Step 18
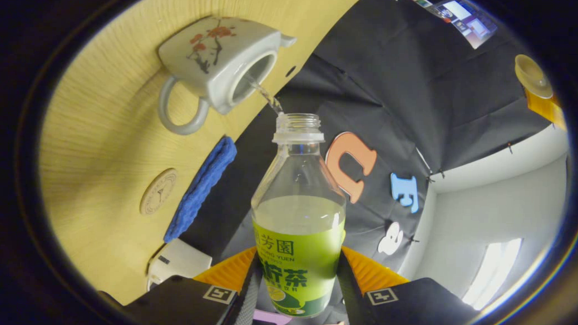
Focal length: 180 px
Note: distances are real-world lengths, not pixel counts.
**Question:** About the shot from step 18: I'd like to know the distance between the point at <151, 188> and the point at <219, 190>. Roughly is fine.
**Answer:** 38cm

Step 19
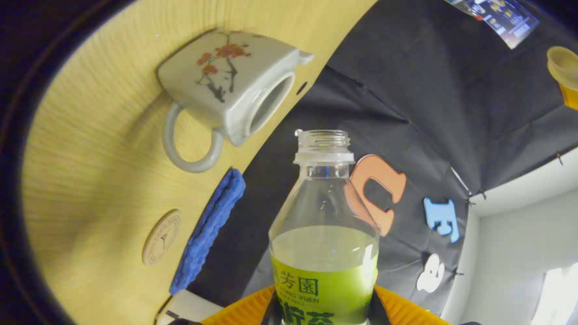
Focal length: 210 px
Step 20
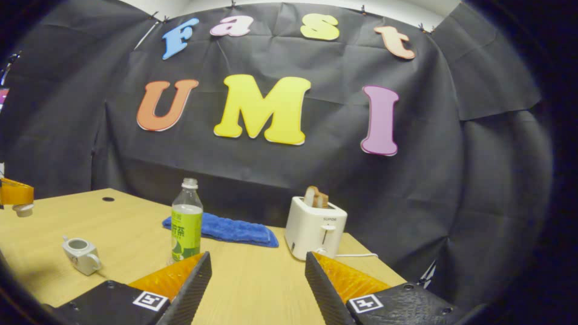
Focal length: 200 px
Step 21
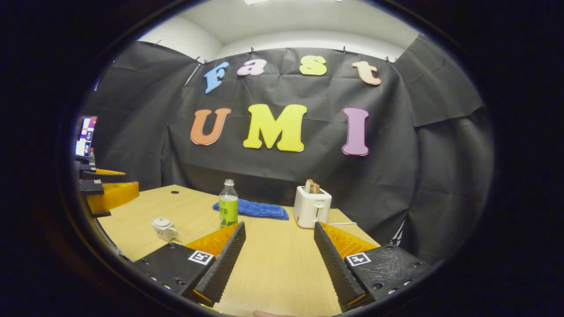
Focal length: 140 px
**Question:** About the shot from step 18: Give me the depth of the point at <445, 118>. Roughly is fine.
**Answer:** 81cm

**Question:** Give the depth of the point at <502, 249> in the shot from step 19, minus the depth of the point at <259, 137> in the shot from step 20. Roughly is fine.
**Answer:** 45cm

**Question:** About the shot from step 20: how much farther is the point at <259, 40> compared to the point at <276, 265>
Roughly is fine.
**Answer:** 36cm

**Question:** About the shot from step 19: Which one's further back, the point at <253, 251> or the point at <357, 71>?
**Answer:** the point at <357, 71>

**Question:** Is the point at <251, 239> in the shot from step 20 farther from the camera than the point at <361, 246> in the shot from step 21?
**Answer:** yep

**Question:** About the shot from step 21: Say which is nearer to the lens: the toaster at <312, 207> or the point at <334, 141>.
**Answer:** the toaster at <312, 207>

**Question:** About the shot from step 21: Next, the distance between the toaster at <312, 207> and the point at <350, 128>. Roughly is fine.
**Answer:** 49cm

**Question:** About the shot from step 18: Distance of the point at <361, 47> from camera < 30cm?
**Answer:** nope

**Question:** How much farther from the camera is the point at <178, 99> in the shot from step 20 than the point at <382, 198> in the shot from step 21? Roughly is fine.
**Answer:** 13cm

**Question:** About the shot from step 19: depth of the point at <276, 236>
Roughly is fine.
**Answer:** 10cm

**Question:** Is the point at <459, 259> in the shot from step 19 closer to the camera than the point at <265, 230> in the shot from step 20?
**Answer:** nope

